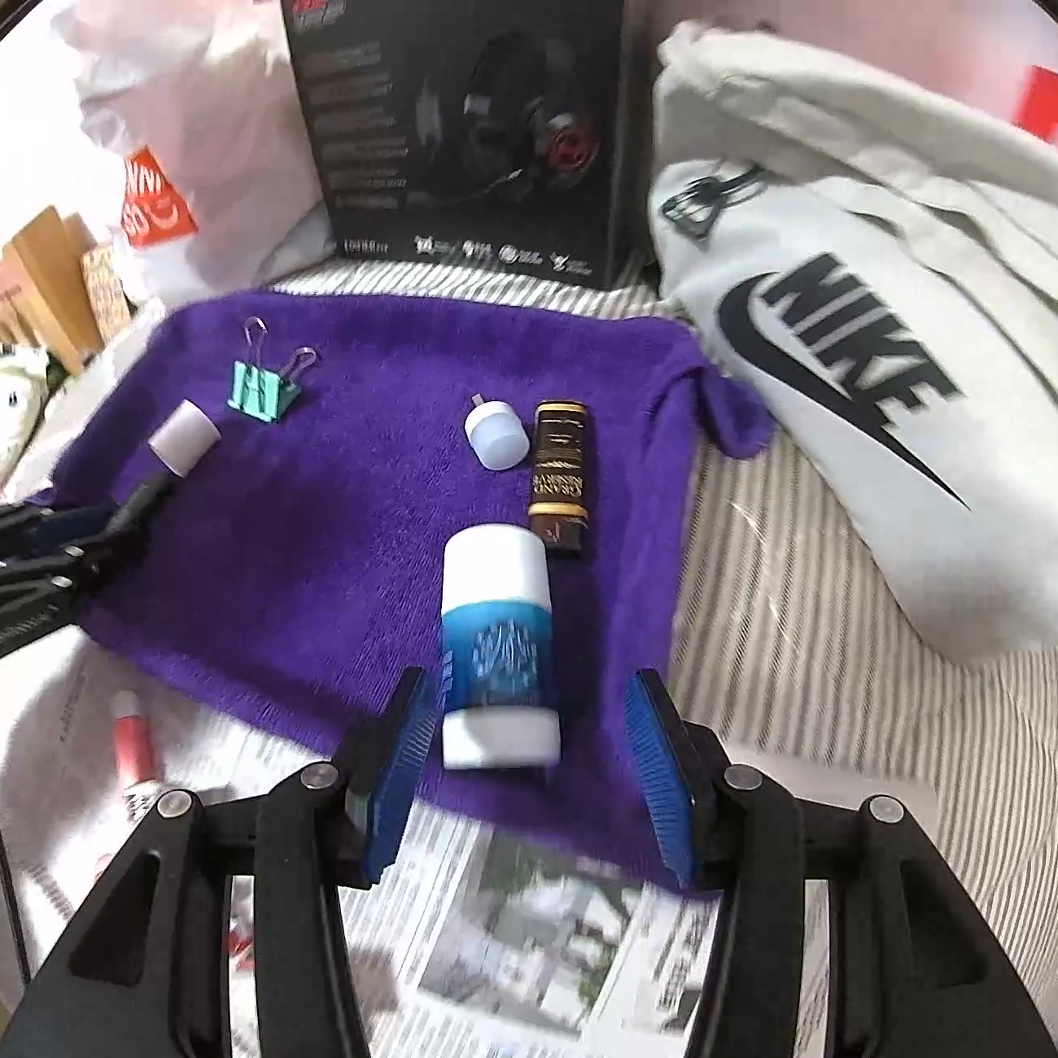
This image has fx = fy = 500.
1. Suppose a leash fixed at the camera lets a toy go as far as the white-capped blue bottle @ x=500, y=692 at most. Could the toy get to the small white cap @ x=495, y=431?
No.
2. If this scene were split into depth-ordered layers for compositing, would the layer for the white-capped blue bottle @ x=500, y=692 sit above the layer for the small white cap @ x=495, y=431?
Yes.
